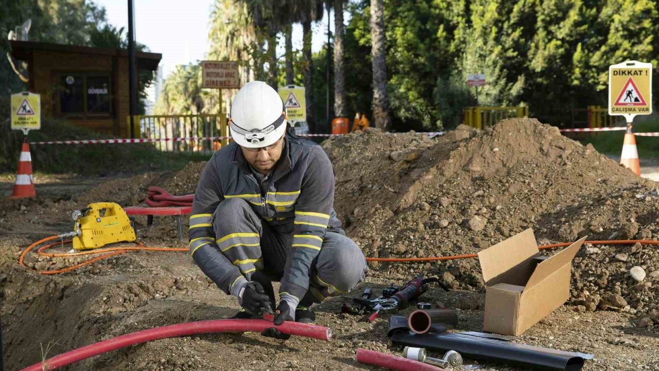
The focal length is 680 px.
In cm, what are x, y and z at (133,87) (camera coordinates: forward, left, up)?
(1862, 536, 269)

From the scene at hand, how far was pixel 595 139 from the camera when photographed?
68.8 feet

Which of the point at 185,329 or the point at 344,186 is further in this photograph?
the point at 344,186

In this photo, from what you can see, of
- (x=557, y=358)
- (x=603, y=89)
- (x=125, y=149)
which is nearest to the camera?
(x=557, y=358)

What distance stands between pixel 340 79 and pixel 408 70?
2954 mm

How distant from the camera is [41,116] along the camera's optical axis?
18.4 m

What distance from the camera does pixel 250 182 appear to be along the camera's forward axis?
3.72 m

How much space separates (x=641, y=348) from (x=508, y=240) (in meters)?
0.94

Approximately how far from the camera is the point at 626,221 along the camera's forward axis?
546 centimetres

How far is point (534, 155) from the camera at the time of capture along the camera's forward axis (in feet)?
23.5

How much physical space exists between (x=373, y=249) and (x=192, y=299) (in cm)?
196

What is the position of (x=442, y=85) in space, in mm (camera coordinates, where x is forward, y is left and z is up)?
(26750, -4443, 3917)

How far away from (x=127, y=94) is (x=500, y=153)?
16554mm

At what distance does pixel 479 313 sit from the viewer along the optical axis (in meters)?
4.48

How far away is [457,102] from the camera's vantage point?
2631 centimetres

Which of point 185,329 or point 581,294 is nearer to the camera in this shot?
point 185,329

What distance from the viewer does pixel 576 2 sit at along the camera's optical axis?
2502 cm

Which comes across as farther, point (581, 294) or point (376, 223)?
point (376, 223)

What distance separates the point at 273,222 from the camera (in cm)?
389

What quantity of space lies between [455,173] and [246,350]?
4.04m

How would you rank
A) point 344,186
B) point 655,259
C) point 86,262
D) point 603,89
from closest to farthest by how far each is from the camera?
point 655,259
point 86,262
point 344,186
point 603,89

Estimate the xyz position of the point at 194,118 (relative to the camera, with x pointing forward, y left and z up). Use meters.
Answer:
(42.72, 8.49, 4.19)

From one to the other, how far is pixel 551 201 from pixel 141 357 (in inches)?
166
